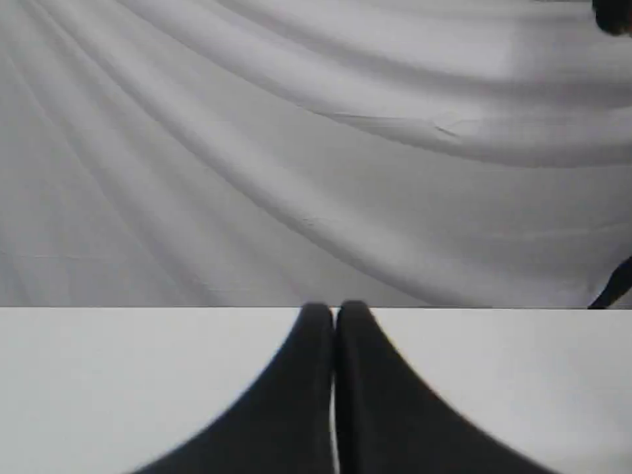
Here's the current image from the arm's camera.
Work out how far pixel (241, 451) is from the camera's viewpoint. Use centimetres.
Somewhere near 6.7 centimetres.
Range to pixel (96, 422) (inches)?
Pixel (96, 422) sits about 20.8 inches away.
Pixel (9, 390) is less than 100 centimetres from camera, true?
Yes
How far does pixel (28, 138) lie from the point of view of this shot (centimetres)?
The depth is 118.5 centimetres.
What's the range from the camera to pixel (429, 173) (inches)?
I'd estimate 47.4 inches.
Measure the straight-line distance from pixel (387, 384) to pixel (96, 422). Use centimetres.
approx 50.5 centimetres
